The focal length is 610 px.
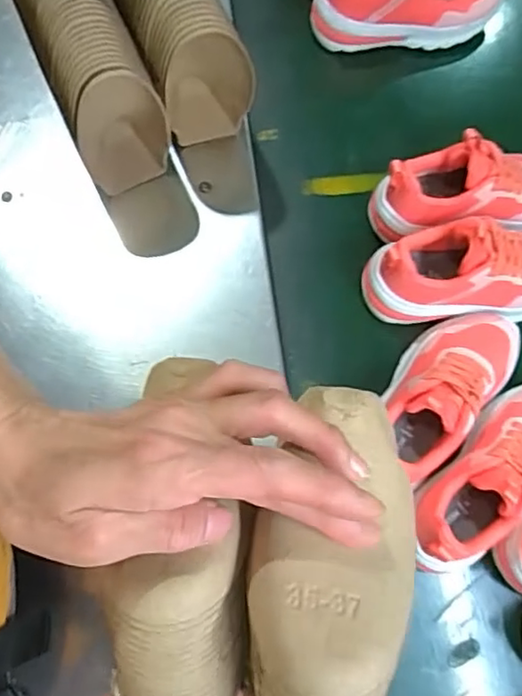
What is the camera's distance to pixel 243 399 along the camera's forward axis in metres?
0.250

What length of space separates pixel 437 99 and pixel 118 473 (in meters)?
0.617

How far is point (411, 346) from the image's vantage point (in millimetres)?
589

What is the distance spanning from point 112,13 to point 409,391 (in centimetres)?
39.4

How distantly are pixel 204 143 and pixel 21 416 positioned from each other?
0.444m

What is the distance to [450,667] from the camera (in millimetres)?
510

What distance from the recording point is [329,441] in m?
0.248

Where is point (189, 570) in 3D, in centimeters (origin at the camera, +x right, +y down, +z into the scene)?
(-2.9, 9.0, 24.3)

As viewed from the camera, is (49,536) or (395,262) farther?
(395,262)

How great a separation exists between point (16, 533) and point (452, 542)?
344 millimetres

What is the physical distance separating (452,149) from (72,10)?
341 mm

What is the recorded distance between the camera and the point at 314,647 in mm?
228

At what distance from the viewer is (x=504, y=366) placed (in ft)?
1.841

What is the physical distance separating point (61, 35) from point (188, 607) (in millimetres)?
441

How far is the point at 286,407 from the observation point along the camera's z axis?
24.5 centimetres

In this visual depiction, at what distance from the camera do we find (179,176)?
23.97 inches

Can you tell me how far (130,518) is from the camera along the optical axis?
0.223m

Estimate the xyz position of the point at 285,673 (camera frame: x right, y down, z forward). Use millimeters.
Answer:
(9, 126, 231)

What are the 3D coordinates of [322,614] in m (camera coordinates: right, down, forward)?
(0.024, 0.104, 0.234)
